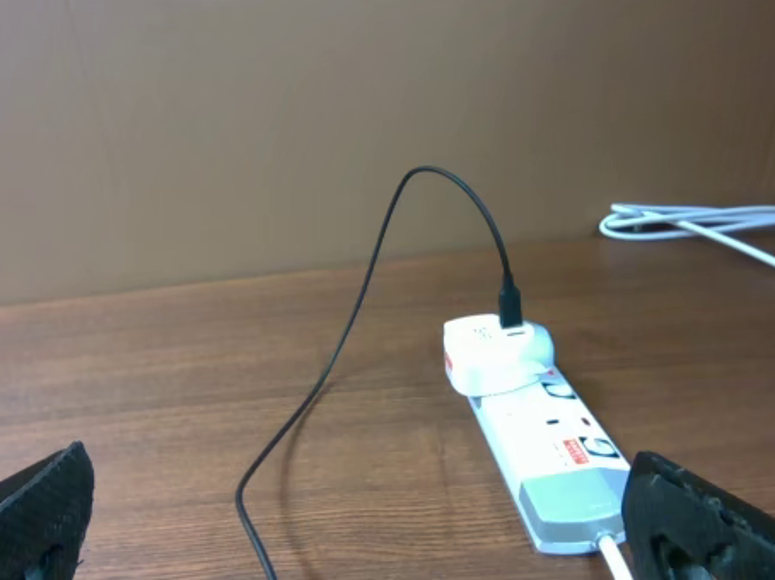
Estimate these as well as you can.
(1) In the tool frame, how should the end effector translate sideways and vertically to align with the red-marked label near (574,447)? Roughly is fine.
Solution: To line the gripper up with the red-marked label near (574,447) in its own frame, it should move 120 millimetres right and 146 millimetres down.
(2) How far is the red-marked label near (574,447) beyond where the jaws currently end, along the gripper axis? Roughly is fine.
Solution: The remaining forward travel before the fingers are even with the red-marked label near (574,447) is 171 millimetres.
